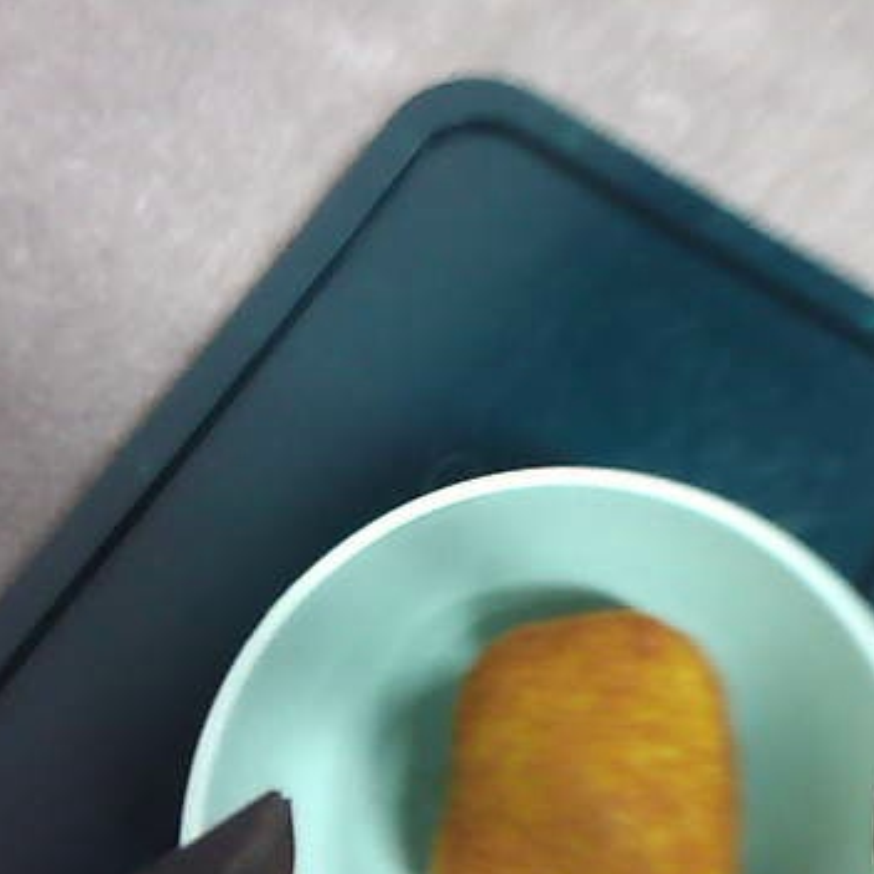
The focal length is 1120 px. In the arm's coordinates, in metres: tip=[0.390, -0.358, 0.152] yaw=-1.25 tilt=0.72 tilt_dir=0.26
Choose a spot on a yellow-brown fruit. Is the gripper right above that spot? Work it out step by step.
Yellow-brown fruit: pixel (587, 808)
Going straight down, the gripper lands at: (576, 872)
Offset right in the image ≈ 0.003 m
Offset up in the image ≈ 0.011 m
Image right, in the arm's axes = (cos(yaw), sin(yaw)) = (cos(-1.25), sin(-1.25)) = (0.315, -0.949)
Image up, in the arm's axes = (-sin(yaw), cos(yaw)) = (0.949, 0.315)
Move = offset right × image right + offset up × image up = 0.003 × (0.315, -0.949) + 0.011 × (0.949, 0.315) = (0.011, 0.001) m
Target = tip + move = (0.390, -0.358) + (0.011, 0.001) = (0.401, -0.357) m
Distance to move = √(0.011² + 0.001²) = 0.011 m
Lined up (within 0.02 m)? 0.011 < 0.02, so yes
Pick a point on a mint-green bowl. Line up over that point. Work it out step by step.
Mint-green bowl: pixel (314, 770)
Going straight down, the gripper lands at: (576, 872)
Offset right in the image ≈ -0.048 m
Offset up in the image ≈ 0.020 m
Image right, in the arm's axes = (cos(yaw), sin(yaw)) = (cos(-1.25), sin(-1.25)) = (0.315, -0.949)
Image up, in the arm's axes = (-sin(yaw), cos(yaw)) = (0.949, 0.315)
Move = offset right × image right + offset up × image up = -0.048 × (0.315, -0.949) + 0.020 × (0.949, 0.315) = (0.004, 0.052) m
Target = tip + move = (0.390, -0.358) + (0.004, 0.052) = (0.394, -0.306) m
Distance to move = √(0.004² + 0.052²) = 0.052 m
Lined up before the move (within 0.02 m)? 0.052 ≥ 0.02, so no
